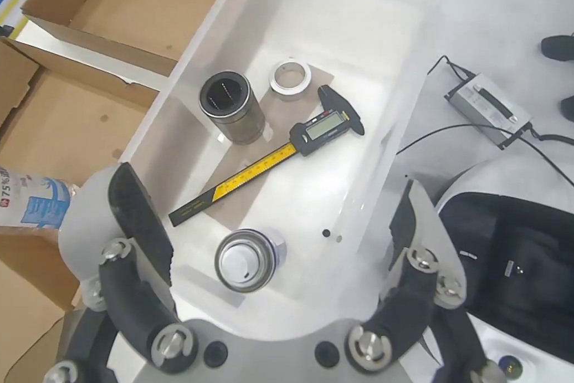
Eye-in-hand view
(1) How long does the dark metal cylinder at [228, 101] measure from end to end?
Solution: About 8.2cm.
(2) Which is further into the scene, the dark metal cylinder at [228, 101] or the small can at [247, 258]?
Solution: The dark metal cylinder lies farther out.
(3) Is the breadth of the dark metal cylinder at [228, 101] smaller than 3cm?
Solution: No
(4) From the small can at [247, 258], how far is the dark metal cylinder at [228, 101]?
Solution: The distance is about 14.8cm.
